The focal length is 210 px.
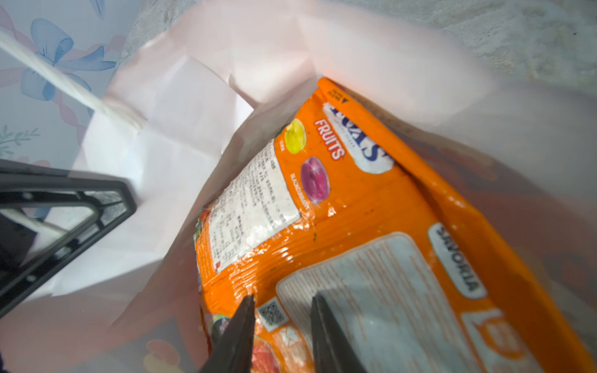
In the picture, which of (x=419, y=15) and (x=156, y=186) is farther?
(x=419, y=15)

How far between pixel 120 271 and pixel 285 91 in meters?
0.131

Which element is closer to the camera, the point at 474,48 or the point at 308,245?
the point at 308,245

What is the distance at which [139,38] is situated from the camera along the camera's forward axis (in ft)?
1.405

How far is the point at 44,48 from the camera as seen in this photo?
380 millimetres

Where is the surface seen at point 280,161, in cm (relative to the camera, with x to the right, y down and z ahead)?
(-0.9, -1.1, 10.0)

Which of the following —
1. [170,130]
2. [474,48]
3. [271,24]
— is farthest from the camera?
[474,48]

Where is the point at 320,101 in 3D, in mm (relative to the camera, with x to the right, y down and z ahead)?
(9, -35, 94)

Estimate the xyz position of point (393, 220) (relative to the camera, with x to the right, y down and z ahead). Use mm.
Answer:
(34, 12, 79)

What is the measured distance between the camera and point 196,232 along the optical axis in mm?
130

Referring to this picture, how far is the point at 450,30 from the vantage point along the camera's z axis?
0.995ft

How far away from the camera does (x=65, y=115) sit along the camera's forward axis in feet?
1.465

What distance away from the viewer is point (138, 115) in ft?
0.267

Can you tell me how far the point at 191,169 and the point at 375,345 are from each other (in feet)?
0.357

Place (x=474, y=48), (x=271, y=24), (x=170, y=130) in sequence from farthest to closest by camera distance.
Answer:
(x=474, y=48) → (x=170, y=130) → (x=271, y=24)

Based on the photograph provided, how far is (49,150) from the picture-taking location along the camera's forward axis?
1.451 feet

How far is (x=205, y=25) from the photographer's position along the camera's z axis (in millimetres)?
69

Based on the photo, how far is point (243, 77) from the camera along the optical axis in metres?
0.093

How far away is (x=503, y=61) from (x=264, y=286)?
382 mm

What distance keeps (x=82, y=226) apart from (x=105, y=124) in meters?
0.046

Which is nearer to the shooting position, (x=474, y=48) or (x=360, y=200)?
(x=360, y=200)

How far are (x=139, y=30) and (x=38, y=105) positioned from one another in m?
0.257

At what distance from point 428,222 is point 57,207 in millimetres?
147
